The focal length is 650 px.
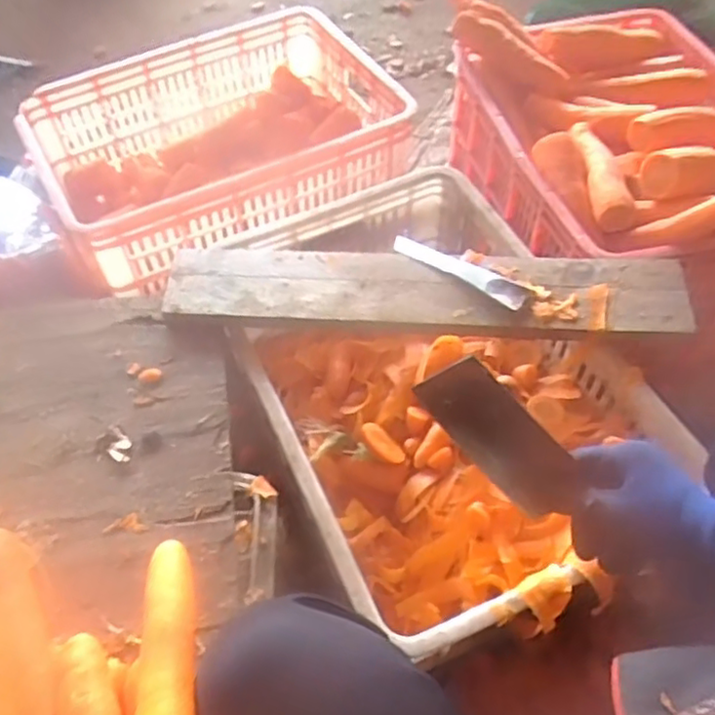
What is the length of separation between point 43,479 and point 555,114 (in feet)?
2.583

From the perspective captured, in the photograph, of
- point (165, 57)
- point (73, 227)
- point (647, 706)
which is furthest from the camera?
point (165, 57)

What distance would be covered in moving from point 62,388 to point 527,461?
469mm

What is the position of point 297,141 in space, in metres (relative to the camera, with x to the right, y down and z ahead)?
(-0.097, -0.351, 1.075)

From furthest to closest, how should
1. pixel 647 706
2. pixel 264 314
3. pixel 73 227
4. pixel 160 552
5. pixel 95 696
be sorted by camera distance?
pixel 73 227, pixel 264 314, pixel 160 552, pixel 95 696, pixel 647 706

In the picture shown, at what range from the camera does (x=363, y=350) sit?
823mm

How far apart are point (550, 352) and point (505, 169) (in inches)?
11.04

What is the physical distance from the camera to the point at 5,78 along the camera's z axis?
1.121 metres

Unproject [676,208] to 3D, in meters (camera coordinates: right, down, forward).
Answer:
(0.357, -0.167, 0.749)

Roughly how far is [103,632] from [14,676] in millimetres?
101

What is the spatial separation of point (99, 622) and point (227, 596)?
0.106 m

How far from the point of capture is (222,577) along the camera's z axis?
54.8 centimetres

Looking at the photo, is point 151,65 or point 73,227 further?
point 151,65

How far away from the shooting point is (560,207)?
758 mm

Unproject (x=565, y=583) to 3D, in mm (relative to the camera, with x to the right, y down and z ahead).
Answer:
(173, 188, 541)

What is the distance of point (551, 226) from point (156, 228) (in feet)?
1.650

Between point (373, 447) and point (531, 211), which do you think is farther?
point (531, 211)

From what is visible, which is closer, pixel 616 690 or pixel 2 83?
pixel 616 690

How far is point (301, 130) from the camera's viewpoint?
107.1 cm

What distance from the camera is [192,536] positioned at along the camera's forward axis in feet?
1.854

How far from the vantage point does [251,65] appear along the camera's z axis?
1110 millimetres

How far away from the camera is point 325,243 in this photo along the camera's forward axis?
85.3cm

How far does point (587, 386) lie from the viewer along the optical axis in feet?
2.348
